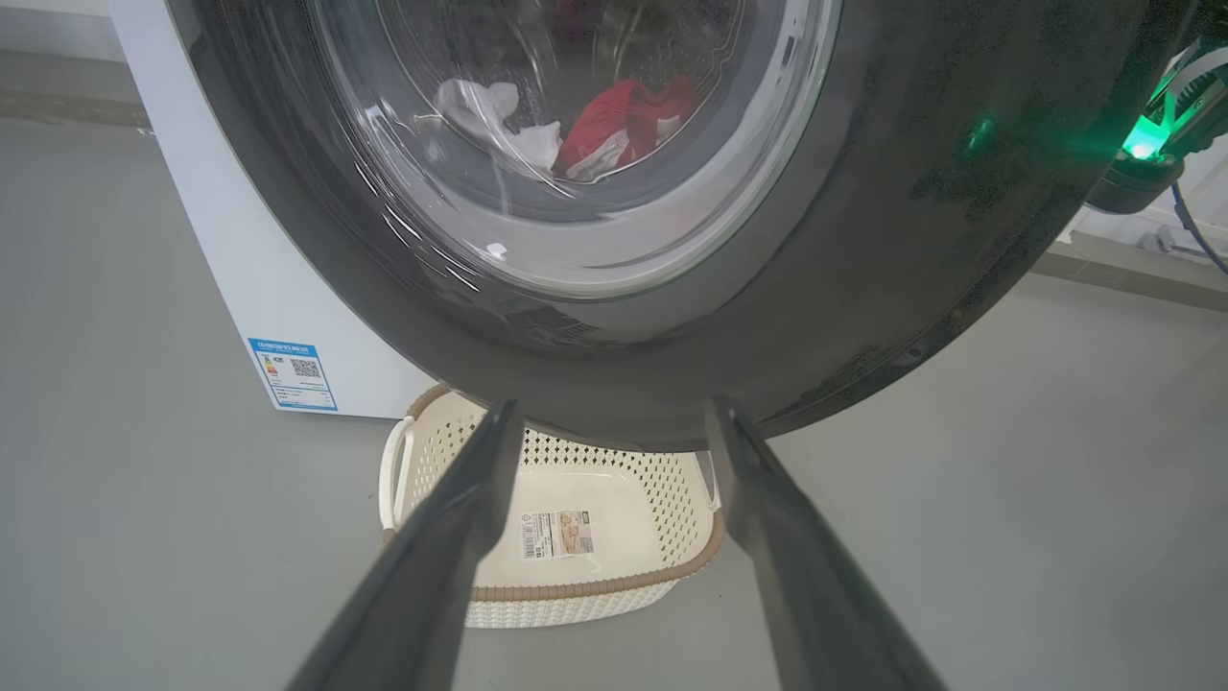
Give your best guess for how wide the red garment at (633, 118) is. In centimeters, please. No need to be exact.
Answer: 7 cm
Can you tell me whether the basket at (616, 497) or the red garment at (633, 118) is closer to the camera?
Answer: the red garment
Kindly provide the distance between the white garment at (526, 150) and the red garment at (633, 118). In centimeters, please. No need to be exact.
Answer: 11 cm
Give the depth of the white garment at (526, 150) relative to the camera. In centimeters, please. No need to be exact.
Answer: 43 cm
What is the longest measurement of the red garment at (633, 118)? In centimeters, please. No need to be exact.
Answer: 14 cm
